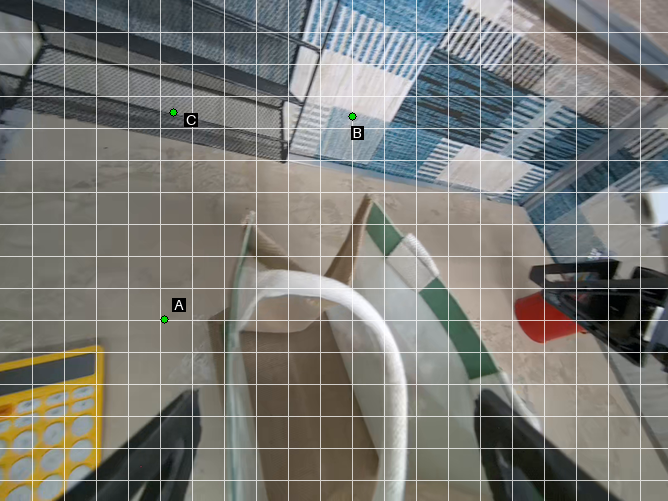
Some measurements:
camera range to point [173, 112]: 47.4 centimeters
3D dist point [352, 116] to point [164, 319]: 44.8 centimeters
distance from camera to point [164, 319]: 35.0 centimeters
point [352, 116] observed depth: 54.1 centimeters
